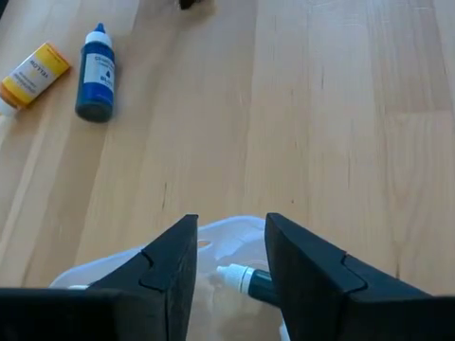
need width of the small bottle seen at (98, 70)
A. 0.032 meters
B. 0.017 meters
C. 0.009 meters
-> A. 0.032 meters
